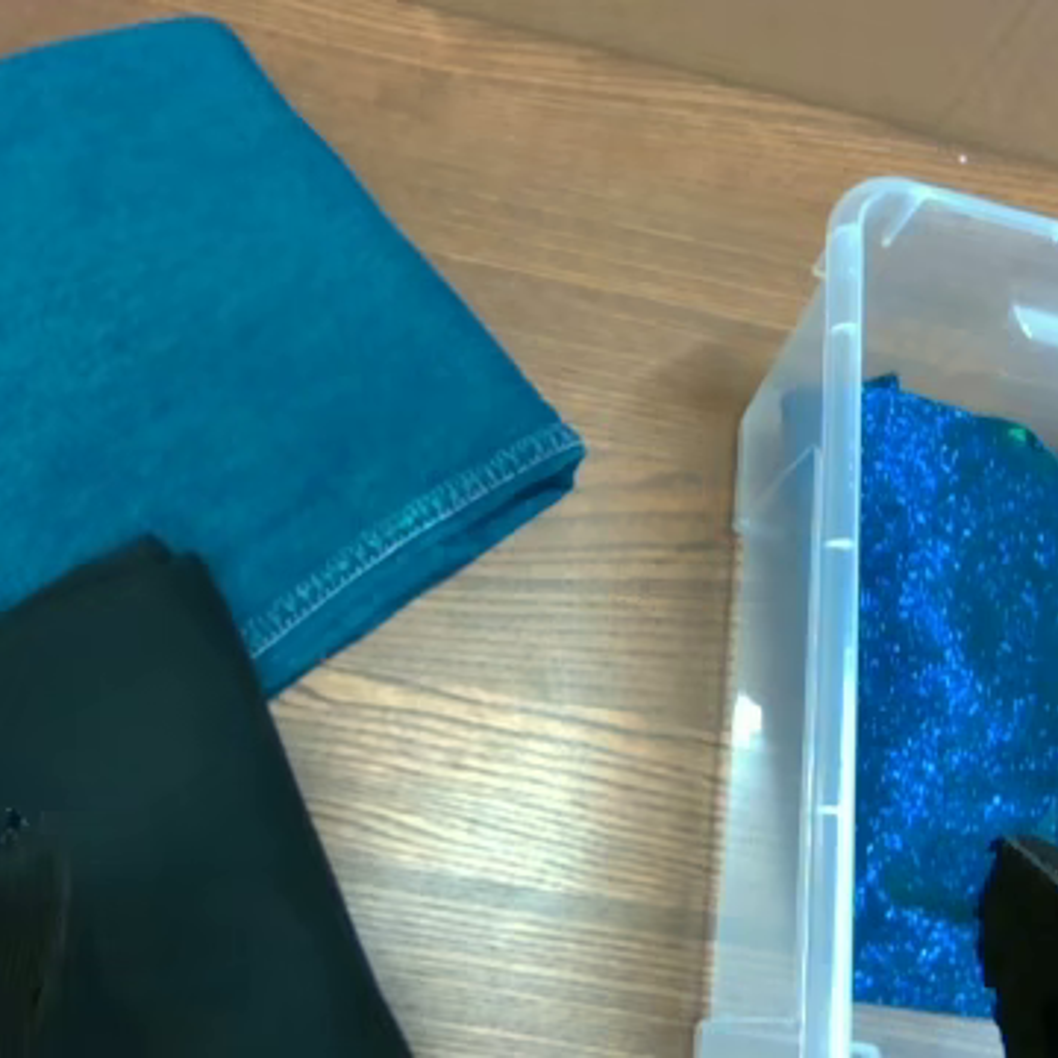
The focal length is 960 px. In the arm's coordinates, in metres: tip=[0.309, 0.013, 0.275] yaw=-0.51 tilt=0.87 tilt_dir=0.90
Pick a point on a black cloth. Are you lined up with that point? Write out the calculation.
Black cloth: at (80, 721)
Going straight down, the gripper lands at: (371, 913)
Error right in the image ≈ -0.095 m
Error up in the image ≈ 0.051 m
Image right, in the arm's axes = (cos(yaw), sin(yaw)) = (cos(-0.51), sin(-0.51)) = (0.873, -0.488)
Image up, in the arm's axes = (-sin(yaw), cos(yaw)) = (0.488, 0.873)
Move = error right * image right + error up * image up = -0.095 * (0.873, -0.488) + 0.051 * (0.488, 0.873) = (-0.058, 0.091) m
Goal = tip + move = (0.309, 0.013) + (-0.058, 0.091) = (0.251, 0.104) m
Length of the move = sqrt((-0.058)^2 + 0.091^2) = 0.108 m
Lined up (within 0.02 m)? 0.108 >= 0.02, so no
